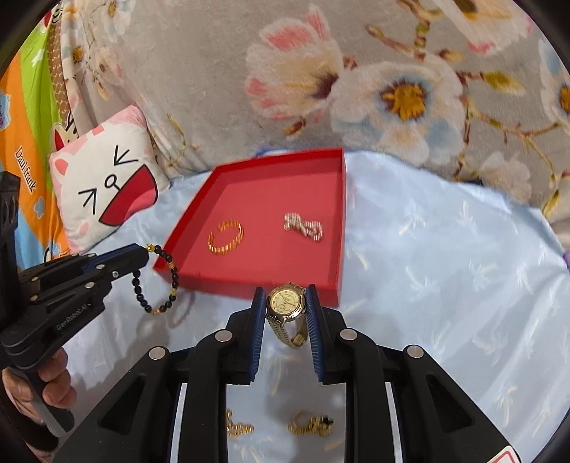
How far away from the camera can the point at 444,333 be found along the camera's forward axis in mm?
168

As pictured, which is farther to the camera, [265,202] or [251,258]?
[265,202]

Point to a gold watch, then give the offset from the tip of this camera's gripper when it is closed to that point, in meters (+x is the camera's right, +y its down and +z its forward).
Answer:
[286, 303], offset (-0.001, -0.002, -0.014)

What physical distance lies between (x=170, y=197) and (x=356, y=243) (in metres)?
0.416

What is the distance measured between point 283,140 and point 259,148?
6.7 centimetres

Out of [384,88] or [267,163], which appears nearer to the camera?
[384,88]

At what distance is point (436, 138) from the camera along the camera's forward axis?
0.845 ft

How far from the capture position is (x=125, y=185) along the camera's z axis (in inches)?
17.15

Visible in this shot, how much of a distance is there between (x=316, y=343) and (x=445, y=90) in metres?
0.335

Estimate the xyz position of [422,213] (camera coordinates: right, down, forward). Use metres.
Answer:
(0.187, -0.036, 0.259)

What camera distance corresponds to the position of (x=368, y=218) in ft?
0.932

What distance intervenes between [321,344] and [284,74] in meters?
0.353

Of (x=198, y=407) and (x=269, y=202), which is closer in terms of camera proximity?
(x=198, y=407)

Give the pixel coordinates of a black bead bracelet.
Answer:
(159, 281)

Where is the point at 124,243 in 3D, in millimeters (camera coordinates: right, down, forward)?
(-370, 8, 407)

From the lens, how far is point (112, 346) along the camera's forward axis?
8.66 inches

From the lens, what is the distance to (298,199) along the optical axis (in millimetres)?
345

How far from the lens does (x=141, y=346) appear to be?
22.2cm

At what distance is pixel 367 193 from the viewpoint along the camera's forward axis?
0.997ft
